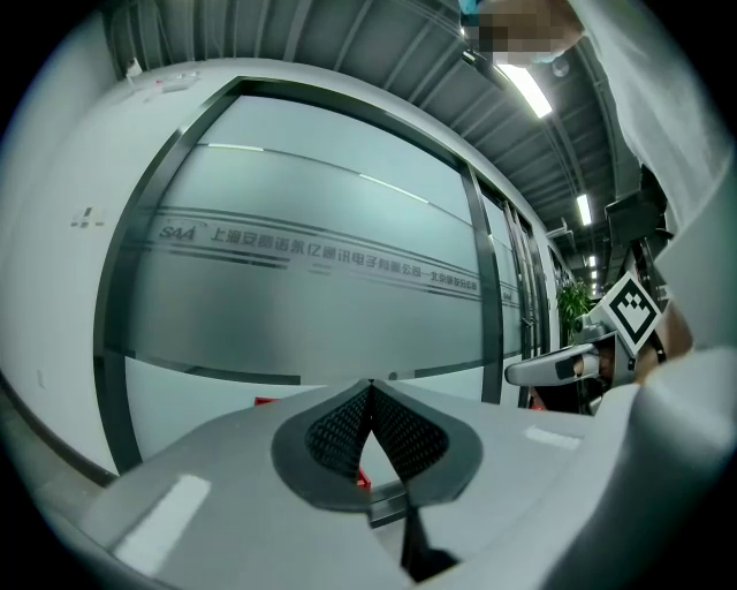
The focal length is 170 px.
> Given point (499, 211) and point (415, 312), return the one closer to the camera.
point (415, 312)
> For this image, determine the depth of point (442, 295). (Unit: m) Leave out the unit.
0.962
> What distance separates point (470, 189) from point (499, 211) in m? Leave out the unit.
0.607
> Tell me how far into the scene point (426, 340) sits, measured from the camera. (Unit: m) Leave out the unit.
0.867
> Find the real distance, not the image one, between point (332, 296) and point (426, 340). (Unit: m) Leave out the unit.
0.535
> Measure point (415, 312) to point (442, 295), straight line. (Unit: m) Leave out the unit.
0.235
